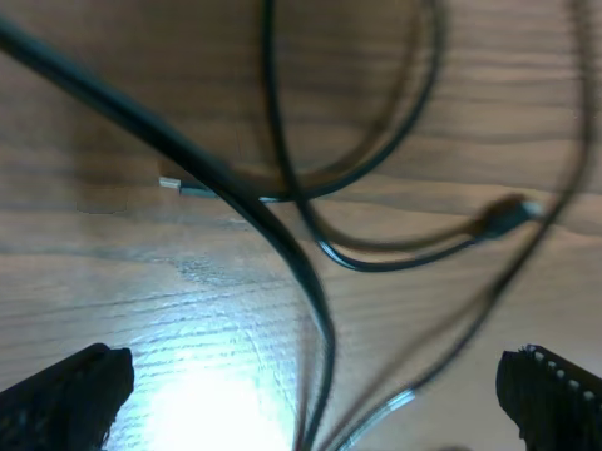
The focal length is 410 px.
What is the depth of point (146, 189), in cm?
14.2
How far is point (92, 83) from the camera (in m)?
0.13
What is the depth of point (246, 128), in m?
0.15
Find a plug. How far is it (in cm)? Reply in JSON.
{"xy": [511, 212], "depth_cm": 18.4}
